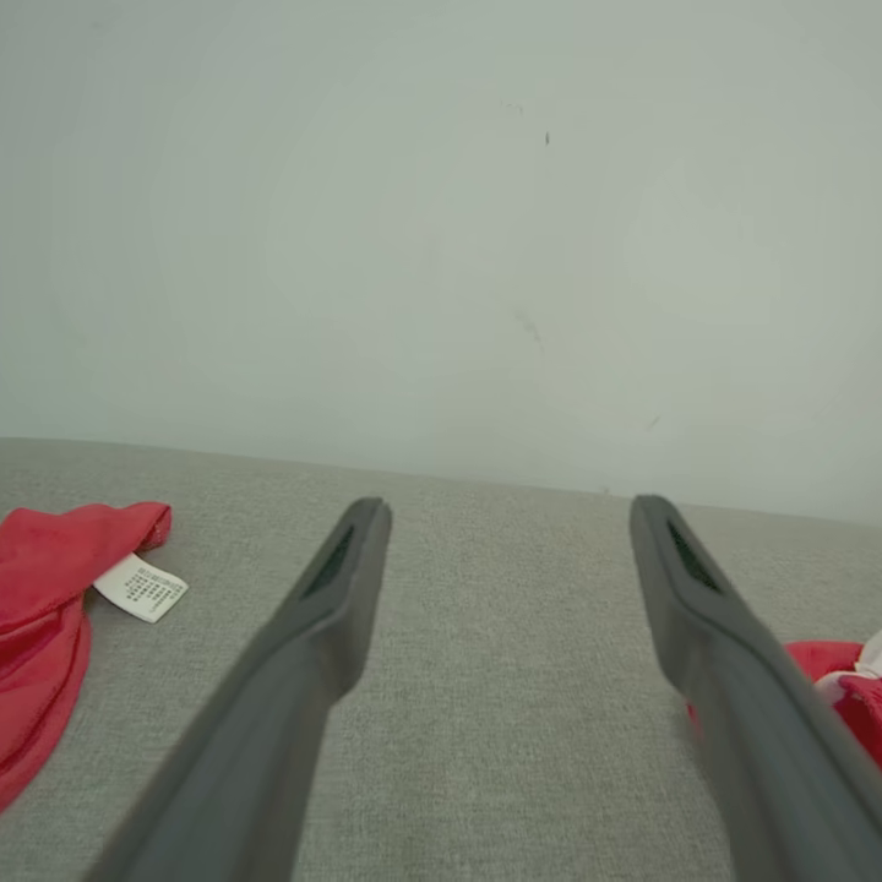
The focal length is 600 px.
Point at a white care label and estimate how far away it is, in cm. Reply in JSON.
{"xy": [143, 589], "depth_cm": 25.7}
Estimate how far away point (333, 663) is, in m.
0.080
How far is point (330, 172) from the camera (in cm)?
51.2
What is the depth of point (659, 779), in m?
0.226
